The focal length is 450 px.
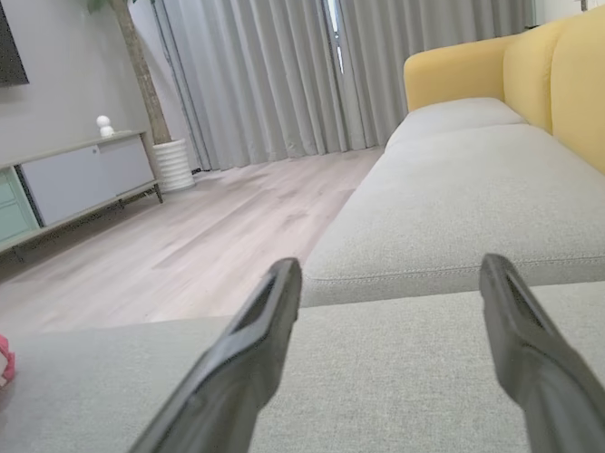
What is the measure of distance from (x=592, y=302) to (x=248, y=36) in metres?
3.823

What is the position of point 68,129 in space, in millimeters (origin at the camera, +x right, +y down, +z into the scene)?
(-1418, -598, 3040)

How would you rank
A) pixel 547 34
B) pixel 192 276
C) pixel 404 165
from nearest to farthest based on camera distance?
pixel 404 165 → pixel 547 34 → pixel 192 276

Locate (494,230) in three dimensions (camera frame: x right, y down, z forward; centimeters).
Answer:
(27.7, 0.6, 61.3)

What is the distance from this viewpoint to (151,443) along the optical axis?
71 millimetres

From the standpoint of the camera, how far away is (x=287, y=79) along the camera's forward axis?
12.400 ft

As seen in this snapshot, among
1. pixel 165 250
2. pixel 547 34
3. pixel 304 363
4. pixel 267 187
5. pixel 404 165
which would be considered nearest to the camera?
pixel 304 363

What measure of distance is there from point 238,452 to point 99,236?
9.377 ft

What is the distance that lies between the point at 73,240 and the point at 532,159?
100.79 inches

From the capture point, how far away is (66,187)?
2521 millimetres

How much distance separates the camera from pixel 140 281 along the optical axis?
1839mm

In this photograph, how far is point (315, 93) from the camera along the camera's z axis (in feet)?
12.289

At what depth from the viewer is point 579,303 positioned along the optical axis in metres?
0.370

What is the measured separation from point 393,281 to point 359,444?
0.359 metres

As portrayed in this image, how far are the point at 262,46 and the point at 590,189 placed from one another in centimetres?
346.6

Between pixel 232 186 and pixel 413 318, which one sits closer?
pixel 413 318

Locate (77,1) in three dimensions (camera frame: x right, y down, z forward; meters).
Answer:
(-1.457, -1.481, 3.223)

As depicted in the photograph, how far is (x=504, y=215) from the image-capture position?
25.27 inches

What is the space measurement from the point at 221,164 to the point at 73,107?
4.314 ft

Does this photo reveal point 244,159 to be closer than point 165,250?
No

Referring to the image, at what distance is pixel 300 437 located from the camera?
0.294m

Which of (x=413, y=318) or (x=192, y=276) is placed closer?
(x=413, y=318)

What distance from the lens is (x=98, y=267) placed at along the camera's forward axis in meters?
2.132
